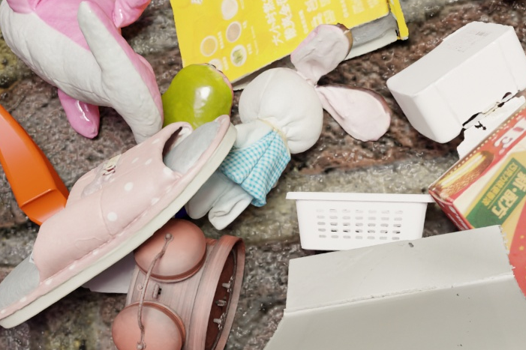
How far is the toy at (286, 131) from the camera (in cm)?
62.7
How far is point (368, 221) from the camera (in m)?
0.594
